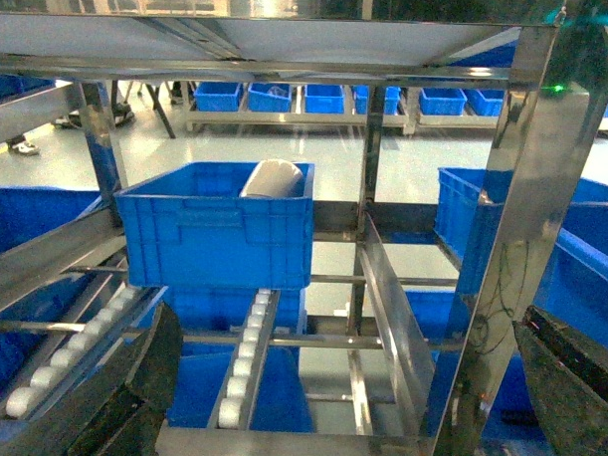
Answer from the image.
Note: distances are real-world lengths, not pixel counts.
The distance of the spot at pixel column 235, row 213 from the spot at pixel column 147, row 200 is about 0.14 meters.
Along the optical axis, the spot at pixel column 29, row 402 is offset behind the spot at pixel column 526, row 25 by 0.26 meters.
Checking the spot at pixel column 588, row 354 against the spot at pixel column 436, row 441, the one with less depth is the spot at pixel column 588, row 354.
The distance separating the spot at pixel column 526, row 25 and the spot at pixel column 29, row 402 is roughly 0.57 meters.
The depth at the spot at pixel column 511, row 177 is 0.22 meters.
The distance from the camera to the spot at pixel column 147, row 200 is 0.65 meters.
